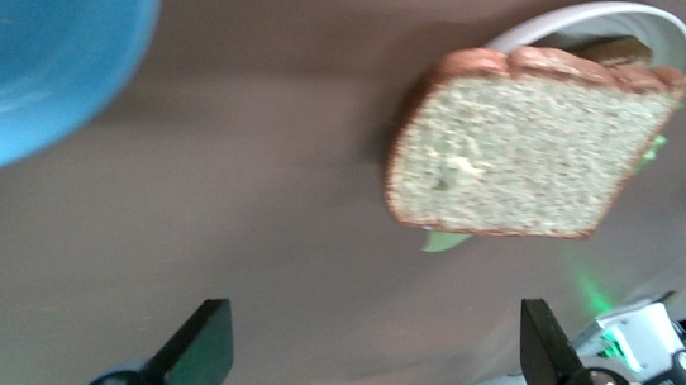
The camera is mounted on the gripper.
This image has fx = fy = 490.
Operator: Work out how much the end effector should move sideways and vertically to point at the bread slice at 519,143. Use inches.
Robot: 2.6 to the right, 1.8 up
Operator: How far does the hand need to go straight ahead to be even with the bread slice at 519,143, in inches? Digits only.
Robot: 3.4
